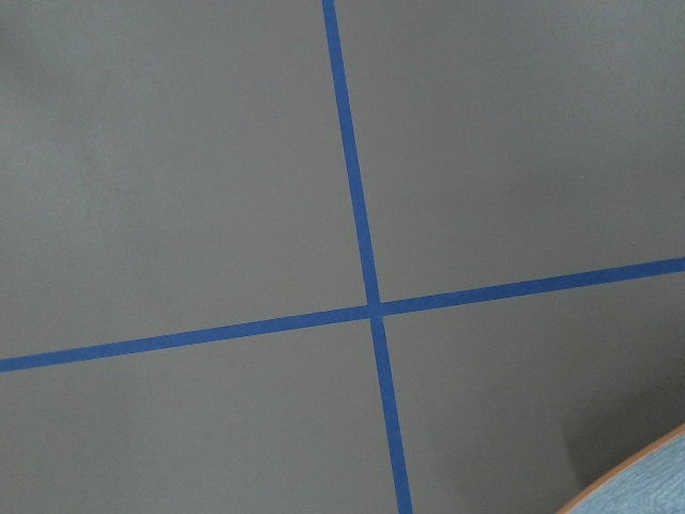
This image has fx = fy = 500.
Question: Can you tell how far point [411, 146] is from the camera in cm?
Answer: 38.7

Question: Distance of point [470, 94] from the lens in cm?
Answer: 38.8

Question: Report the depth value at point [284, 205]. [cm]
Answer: 39.2

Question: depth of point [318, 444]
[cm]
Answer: 36.8

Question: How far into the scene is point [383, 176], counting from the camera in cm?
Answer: 38.7

